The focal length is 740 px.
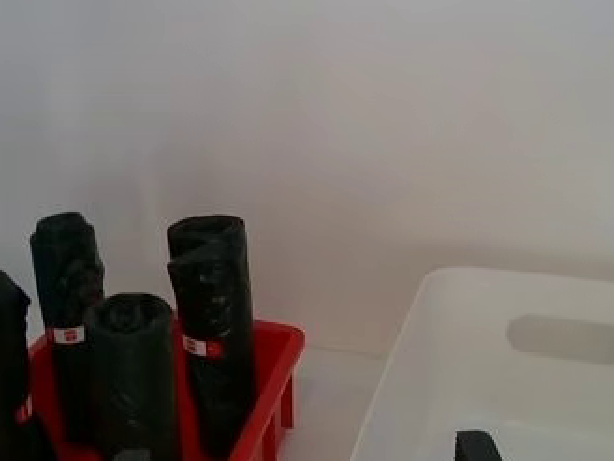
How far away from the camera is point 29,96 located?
614 millimetres

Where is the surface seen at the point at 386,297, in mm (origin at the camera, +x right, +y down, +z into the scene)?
(64, 54, 601)

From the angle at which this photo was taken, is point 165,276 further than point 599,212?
Yes

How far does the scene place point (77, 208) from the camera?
64.5 centimetres

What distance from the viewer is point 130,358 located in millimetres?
331

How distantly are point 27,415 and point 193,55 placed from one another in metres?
0.298

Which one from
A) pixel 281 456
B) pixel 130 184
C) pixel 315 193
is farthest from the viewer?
pixel 130 184

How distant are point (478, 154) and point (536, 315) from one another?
4.79 inches

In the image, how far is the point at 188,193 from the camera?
2.006ft

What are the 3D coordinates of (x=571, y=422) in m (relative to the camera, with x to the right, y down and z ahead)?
(0.183, 0.133, 0.513)

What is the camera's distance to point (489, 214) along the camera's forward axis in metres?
0.551

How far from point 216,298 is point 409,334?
0.116m

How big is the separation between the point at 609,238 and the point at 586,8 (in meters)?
0.163

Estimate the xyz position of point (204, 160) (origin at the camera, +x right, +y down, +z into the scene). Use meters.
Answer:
(-0.083, -0.057, 0.596)

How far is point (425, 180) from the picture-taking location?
554mm

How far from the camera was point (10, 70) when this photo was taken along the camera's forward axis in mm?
609

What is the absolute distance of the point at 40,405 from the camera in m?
0.491

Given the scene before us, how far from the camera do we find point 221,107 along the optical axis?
57.5cm

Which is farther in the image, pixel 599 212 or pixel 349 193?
pixel 349 193

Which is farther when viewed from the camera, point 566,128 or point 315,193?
point 315,193

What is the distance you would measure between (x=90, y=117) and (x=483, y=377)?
0.372 m

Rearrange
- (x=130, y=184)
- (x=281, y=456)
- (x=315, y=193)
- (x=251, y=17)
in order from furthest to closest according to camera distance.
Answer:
(x=130, y=184), (x=315, y=193), (x=251, y=17), (x=281, y=456)

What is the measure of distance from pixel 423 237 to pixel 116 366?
30.2 cm
